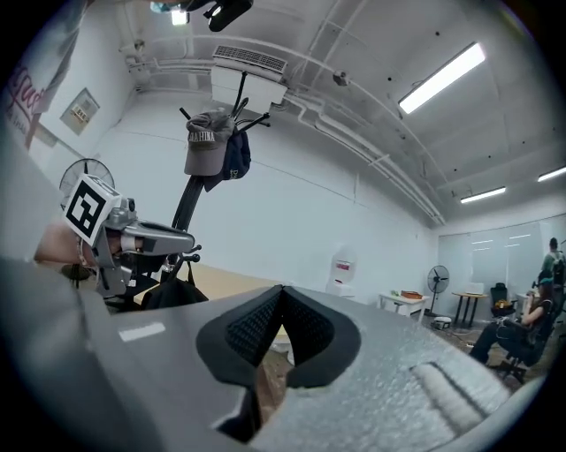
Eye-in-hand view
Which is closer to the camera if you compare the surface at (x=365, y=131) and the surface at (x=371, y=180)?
surface at (x=365, y=131)

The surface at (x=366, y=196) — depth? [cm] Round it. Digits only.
211

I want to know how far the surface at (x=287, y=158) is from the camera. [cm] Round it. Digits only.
177

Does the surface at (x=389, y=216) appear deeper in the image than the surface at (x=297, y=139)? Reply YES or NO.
YES.

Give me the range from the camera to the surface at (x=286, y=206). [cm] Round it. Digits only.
165

